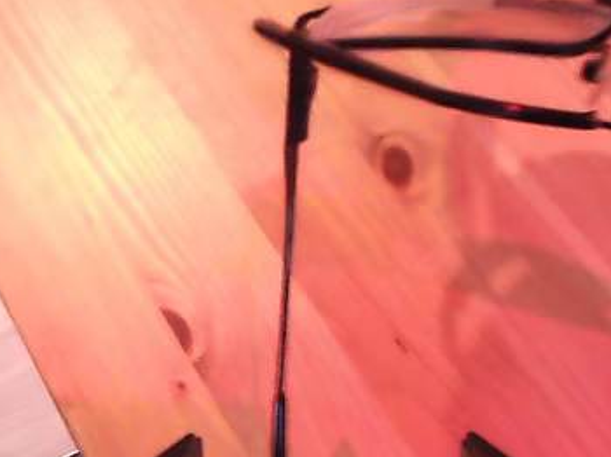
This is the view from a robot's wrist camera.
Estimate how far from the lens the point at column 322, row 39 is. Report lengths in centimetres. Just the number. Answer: 31.7
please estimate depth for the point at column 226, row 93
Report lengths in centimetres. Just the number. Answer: 30.5
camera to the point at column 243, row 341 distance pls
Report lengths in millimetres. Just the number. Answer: 258
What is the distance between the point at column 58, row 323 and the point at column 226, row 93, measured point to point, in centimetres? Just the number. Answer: 10.7
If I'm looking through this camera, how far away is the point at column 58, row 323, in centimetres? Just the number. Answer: 26.2
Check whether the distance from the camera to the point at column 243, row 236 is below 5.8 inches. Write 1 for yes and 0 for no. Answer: 0
